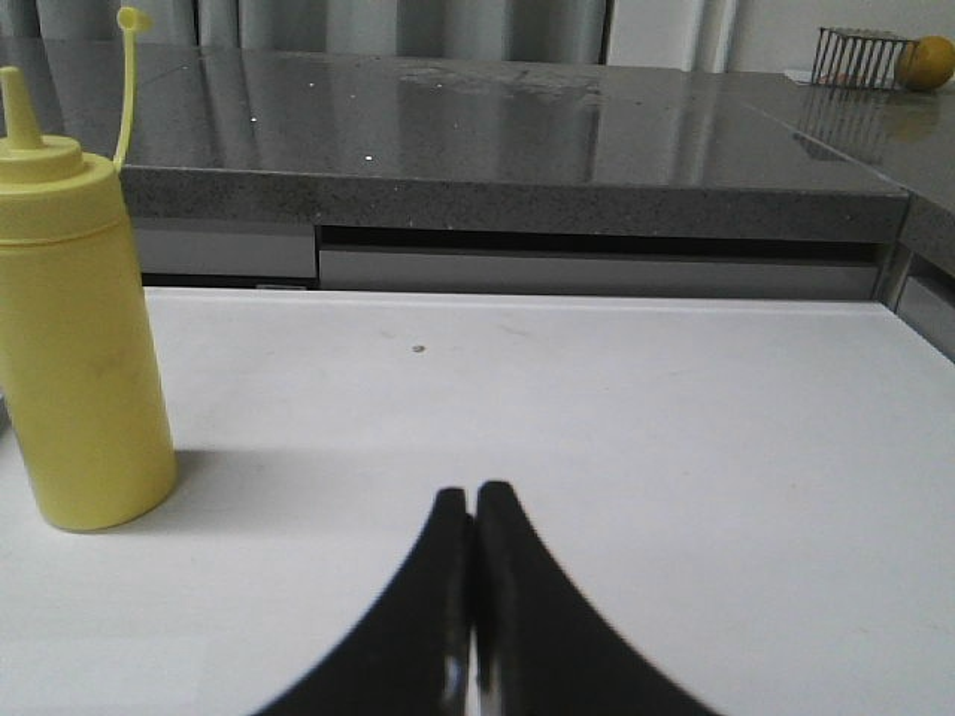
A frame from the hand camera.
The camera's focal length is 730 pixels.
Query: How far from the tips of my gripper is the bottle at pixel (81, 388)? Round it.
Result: 0.26 meters
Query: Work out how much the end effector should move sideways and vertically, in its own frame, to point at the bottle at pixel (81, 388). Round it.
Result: 0.17 meters to the left, then 0.06 meters down
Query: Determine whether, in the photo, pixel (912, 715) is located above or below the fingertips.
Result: below
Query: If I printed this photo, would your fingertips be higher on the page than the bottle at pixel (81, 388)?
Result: no
